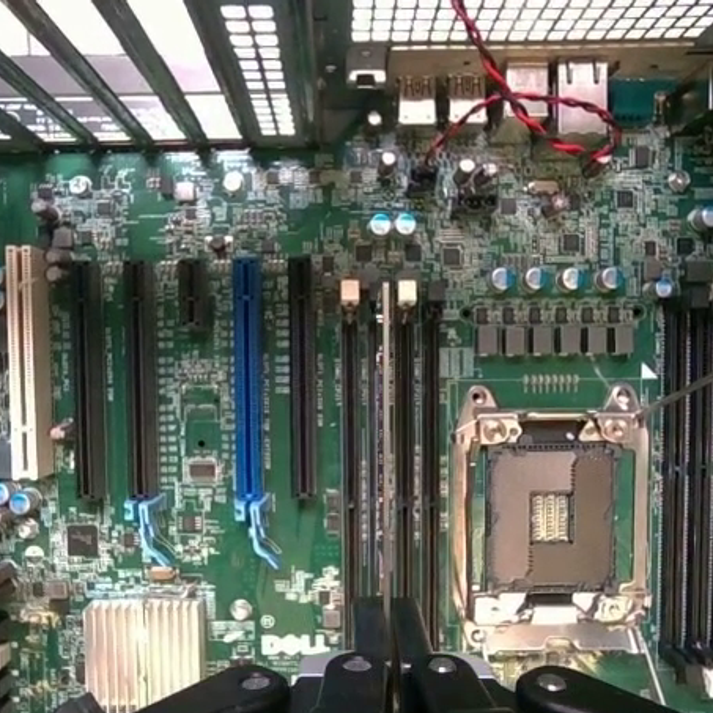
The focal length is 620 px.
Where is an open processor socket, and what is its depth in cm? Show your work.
Pixel: (551, 520)
Edge pixels: (549, 412), (551, 648)
Size in pixels = √((551 − 549)² + (648 − 412)²) = 236 px
Actual size ≈ 9.0 cm
Distance from the camera = focal length × actual size / size in pixels = 620 × 9.0 / 236 = 23.6 cm
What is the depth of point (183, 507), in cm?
24.1
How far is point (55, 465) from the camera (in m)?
0.239
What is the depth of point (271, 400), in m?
0.240
